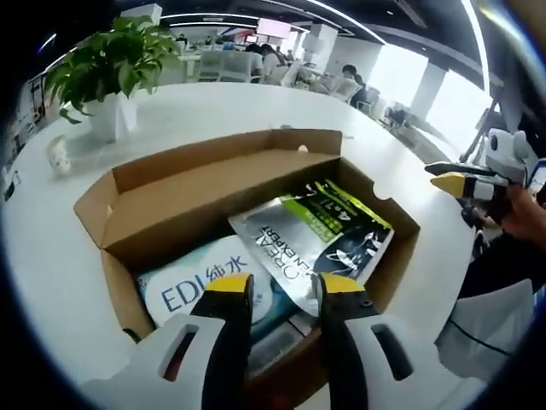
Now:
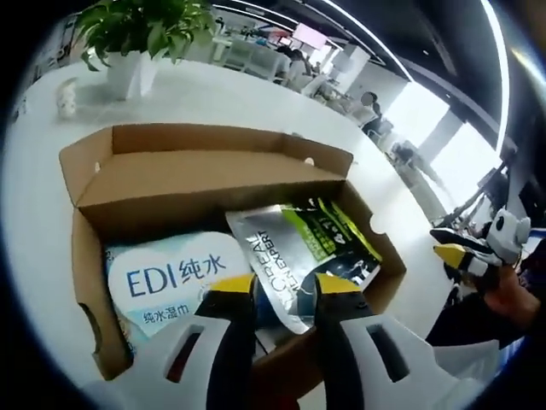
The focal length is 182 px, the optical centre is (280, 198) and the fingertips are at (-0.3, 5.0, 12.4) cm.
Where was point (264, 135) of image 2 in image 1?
[252, 136]
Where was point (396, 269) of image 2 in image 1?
[409, 231]
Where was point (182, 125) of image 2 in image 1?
[174, 150]
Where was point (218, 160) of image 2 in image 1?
[215, 172]
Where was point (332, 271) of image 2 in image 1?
[342, 249]
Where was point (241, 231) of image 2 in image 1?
[246, 232]
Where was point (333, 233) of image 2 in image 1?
[336, 212]
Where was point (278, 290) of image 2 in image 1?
[291, 278]
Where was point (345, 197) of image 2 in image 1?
[343, 174]
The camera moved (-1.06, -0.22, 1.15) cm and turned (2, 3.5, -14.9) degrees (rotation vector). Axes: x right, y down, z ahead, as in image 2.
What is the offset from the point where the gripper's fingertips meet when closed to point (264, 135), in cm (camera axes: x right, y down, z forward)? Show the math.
Match in image 1: (252, 136)
Lens distortion: small
Without the rotation = (252, 136) rotated by (-2, -3.5, 14.9) degrees = (257, 136)
Shift in x = 257 - 264 = -7 px, too small to triangulate
Depth ≈ 30.3 cm
Right of the camera ≈ -3.0 cm
Down from the camera ≈ -11.0 cm
Offset = (right, down, depth) - fingertips = (-3.0, -11.0, 30.3) - (-0.3, 5.0, 12.4) = (-2.7, -16.0, 17.9) cm
If I closed now, would that point be between the fingertips? no
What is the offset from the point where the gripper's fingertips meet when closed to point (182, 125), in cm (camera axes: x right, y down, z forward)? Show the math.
Match in image 1: (174, 150)
Lens distortion: too large to triangulate
Depth ≈ 21.3 cm
Right of the camera ≈ -13.7 cm
Down from the camera ≈ -10.2 cm
Offset = (right, down, depth) - fingertips = (-13.7, -10.2, 21.3) - (-0.3, 5.0, 12.4) = (-13.4, -15.2, 8.9) cm
If I closed now, would that point be between the fingertips? no
